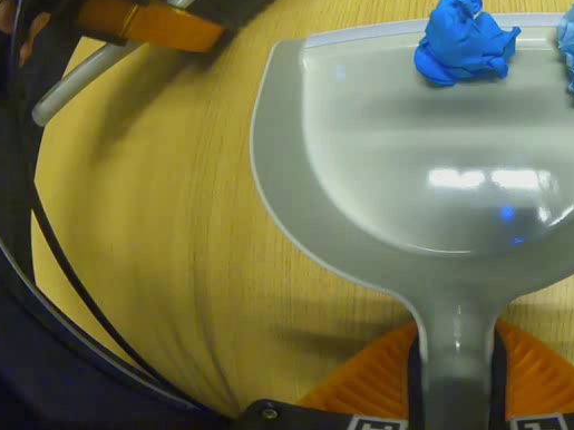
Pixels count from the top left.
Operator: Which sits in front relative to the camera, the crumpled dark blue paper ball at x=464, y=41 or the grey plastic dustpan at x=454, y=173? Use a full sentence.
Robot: Of the crumpled dark blue paper ball at x=464, y=41 and the grey plastic dustpan at x=454, y=173, the camera is closer to the crumpled dark blue paper ball.
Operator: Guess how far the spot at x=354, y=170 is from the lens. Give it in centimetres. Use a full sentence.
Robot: Relative to the camera, the spot at x=354, y=170 sits at a depth of 17.7 cm.
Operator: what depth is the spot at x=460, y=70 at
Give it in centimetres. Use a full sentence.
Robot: The spot at x=460, y=70 has a depth from the camera of 14.0 cm.
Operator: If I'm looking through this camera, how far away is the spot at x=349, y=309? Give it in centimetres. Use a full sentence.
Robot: The spot at x=349, y=309 lies at roughly 18.2 cm from the camera.
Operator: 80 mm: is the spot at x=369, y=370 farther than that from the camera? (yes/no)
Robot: Yes
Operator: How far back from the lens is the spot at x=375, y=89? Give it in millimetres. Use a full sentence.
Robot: From the lens, the spot at x=375, y=89 is about 171 mm away.
